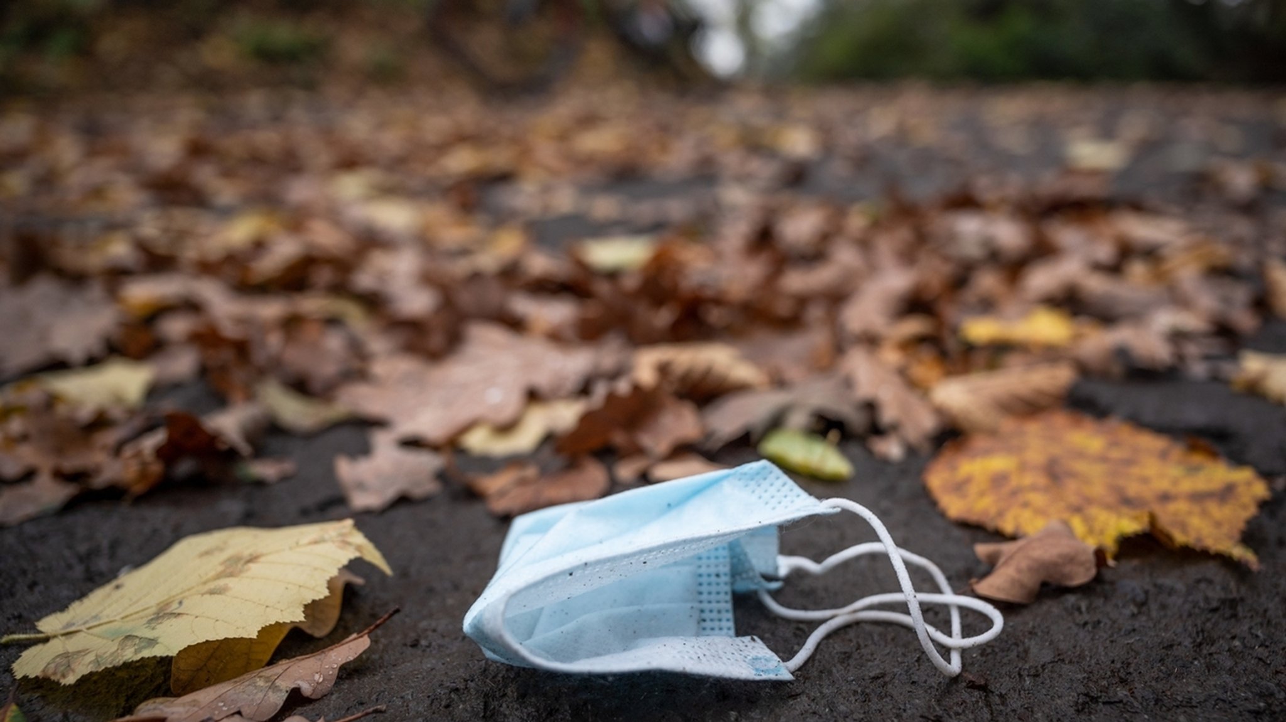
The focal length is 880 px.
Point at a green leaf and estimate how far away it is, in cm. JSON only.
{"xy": [805, 455], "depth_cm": 37.0}
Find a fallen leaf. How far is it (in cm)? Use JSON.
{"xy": [1097, 484], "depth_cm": 32.8}
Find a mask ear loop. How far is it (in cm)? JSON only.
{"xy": [890, 617], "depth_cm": 27.8}
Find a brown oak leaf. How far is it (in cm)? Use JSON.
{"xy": [1035, 564], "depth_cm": 28.8}
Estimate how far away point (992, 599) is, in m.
0.29
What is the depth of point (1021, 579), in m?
0.29
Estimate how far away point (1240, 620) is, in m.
0.28
